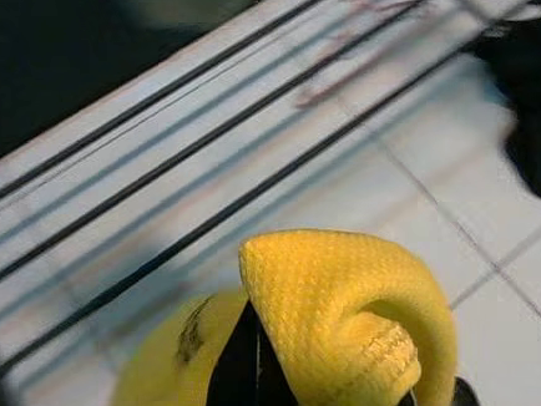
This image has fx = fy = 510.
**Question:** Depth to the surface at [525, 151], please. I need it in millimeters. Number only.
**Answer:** 839

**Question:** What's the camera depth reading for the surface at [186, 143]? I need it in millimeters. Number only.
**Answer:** 853

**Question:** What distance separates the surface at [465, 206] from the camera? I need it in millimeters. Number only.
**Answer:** 819

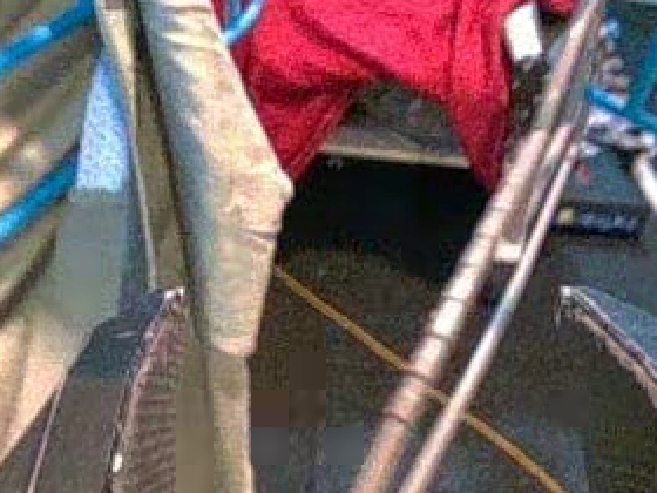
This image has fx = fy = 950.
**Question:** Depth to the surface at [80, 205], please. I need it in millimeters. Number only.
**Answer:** 257

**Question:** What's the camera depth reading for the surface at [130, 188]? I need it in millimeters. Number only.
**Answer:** 258

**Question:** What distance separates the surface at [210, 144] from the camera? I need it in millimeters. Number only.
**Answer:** 257

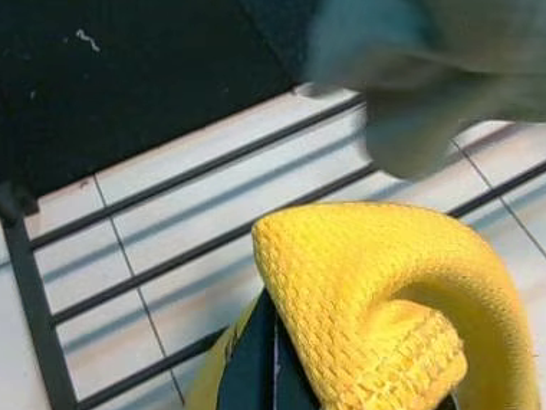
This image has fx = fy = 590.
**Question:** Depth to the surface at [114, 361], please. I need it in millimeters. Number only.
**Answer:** 803

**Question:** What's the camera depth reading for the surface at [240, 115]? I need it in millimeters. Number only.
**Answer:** 969

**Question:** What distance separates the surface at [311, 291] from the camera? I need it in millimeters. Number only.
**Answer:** 80

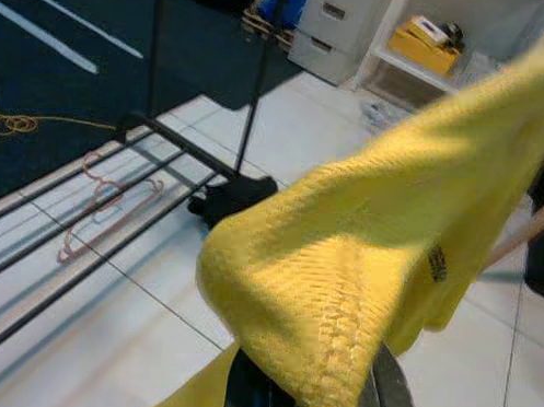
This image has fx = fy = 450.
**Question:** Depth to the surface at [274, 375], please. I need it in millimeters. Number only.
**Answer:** 69

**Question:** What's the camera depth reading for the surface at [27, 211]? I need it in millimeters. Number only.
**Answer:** 1014

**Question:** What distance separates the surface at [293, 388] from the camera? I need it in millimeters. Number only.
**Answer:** 66

